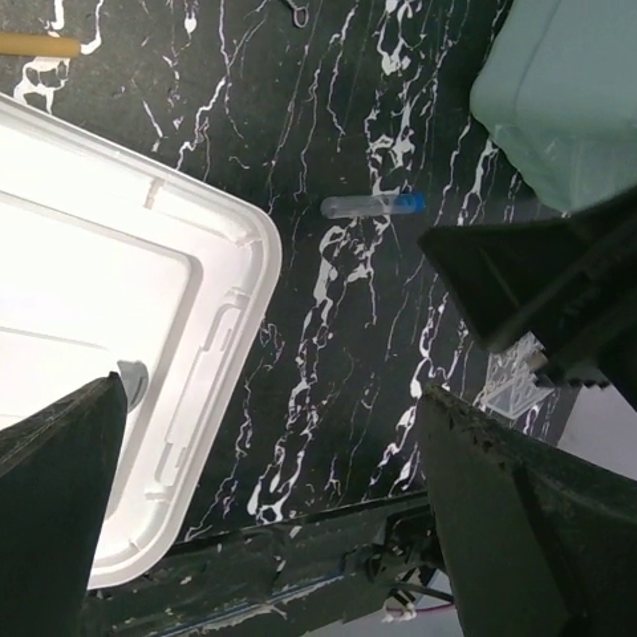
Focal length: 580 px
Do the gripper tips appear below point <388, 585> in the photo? No
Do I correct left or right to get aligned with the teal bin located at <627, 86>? Right
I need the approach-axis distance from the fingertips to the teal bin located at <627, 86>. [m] About 0.203 m
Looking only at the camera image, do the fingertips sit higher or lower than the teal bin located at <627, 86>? Lower
